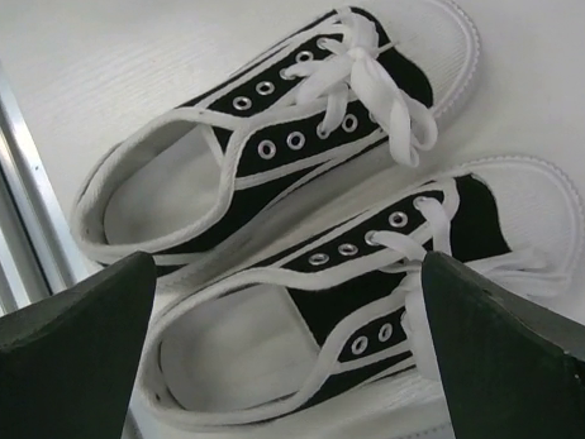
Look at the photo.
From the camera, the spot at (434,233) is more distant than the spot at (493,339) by 127 millimeters.
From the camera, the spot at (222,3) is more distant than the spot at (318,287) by 119 millimeters.
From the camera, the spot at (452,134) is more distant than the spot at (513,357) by 203 millimeters.
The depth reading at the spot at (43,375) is 86 millimeters.
